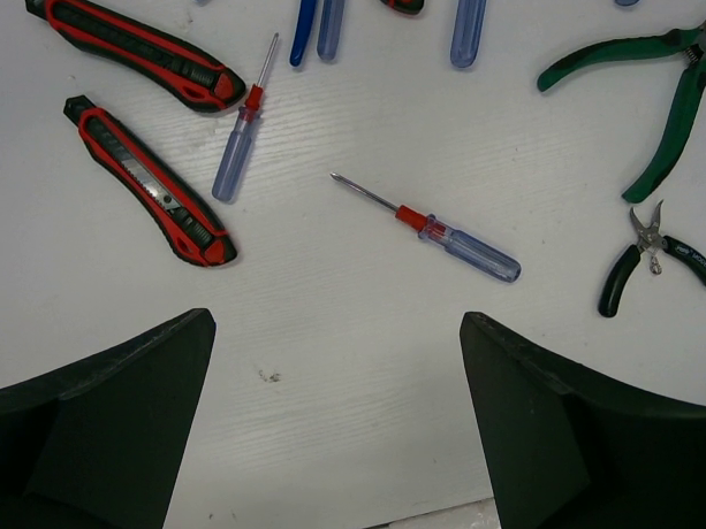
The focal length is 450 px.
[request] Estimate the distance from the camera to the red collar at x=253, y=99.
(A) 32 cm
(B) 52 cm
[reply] A
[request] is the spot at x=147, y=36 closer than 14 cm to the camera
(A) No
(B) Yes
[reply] A
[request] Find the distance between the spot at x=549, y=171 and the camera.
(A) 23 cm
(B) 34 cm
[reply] B
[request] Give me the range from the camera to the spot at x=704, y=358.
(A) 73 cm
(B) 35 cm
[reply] B
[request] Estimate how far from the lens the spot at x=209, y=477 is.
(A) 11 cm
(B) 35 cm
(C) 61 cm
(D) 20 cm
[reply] B
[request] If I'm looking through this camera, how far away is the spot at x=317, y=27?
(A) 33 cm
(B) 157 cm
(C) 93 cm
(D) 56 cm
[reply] A
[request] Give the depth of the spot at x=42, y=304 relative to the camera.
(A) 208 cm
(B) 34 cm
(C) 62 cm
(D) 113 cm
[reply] B
